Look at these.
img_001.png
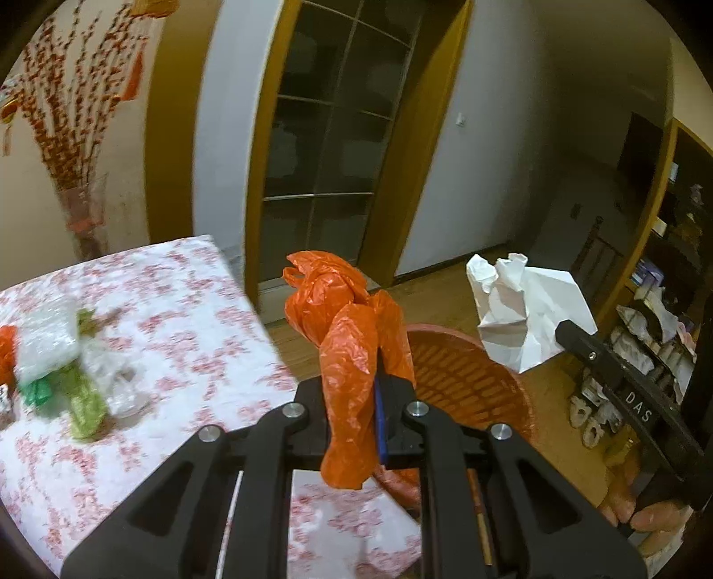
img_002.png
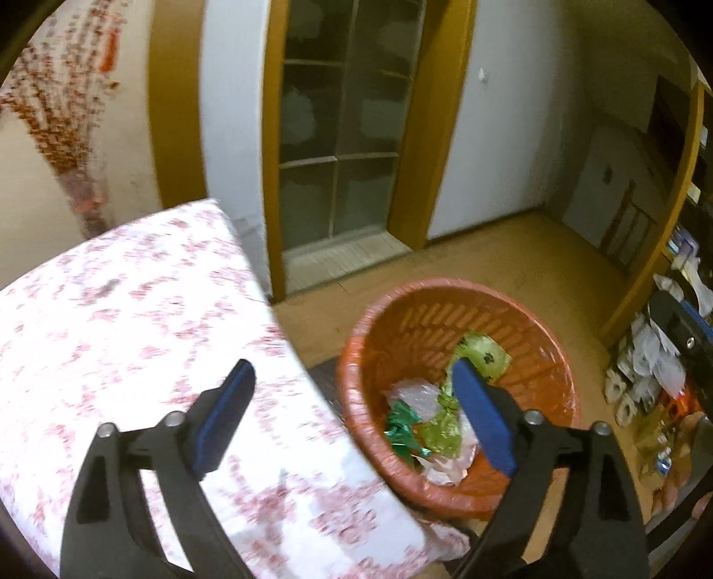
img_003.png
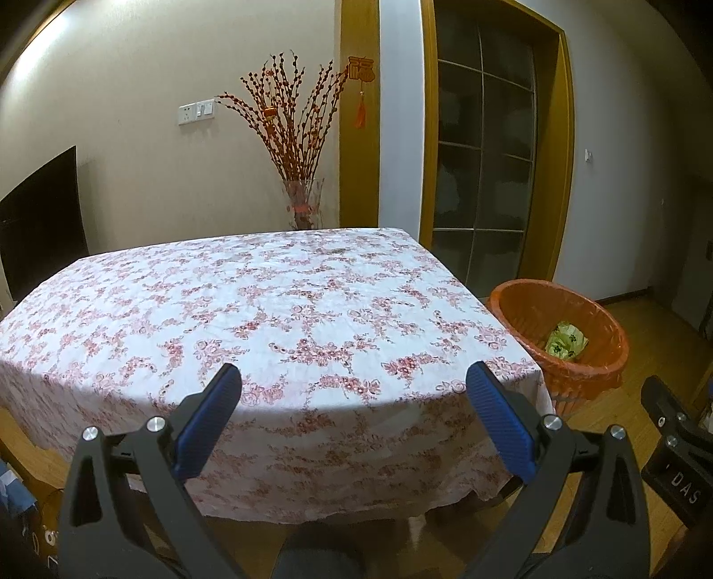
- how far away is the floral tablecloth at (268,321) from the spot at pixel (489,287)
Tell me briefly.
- 178.2 cm or so.
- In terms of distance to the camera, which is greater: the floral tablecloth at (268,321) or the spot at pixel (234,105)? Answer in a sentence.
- The spot at pixel (234,105) is further away.
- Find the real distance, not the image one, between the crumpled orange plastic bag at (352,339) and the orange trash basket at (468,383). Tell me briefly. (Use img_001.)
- Looks like 39.9 cm.
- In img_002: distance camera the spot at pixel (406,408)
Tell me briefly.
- Somewhere near 33.1 cm.
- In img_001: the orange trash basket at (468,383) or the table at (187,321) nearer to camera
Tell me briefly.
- The table, by the look of it.
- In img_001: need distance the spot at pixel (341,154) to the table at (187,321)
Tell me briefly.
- Around 131.0 cm.
